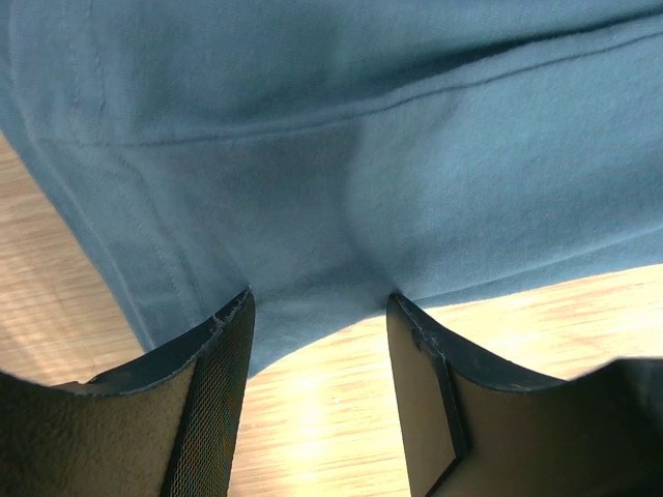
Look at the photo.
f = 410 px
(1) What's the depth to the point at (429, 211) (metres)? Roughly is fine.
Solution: 0.13 metres
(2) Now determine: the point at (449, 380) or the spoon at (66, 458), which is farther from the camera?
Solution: The camera can't see the spoon from here.
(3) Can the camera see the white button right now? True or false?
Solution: false
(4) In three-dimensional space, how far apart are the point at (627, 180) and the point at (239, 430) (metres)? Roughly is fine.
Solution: 0.19 metres
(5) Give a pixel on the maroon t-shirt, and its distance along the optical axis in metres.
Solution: The camera can't see the maroon t-shirt from here.
